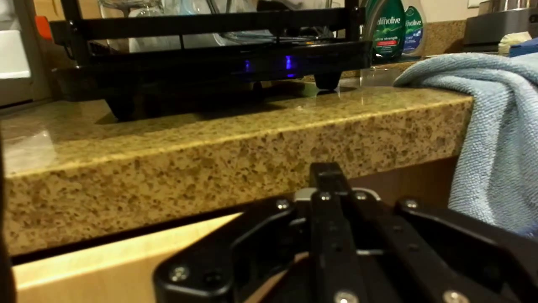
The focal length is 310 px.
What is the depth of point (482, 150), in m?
0.206
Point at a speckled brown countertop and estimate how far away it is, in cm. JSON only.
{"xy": [189, 176], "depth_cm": 16.2}
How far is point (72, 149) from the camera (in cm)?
17.2
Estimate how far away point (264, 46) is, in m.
0.277
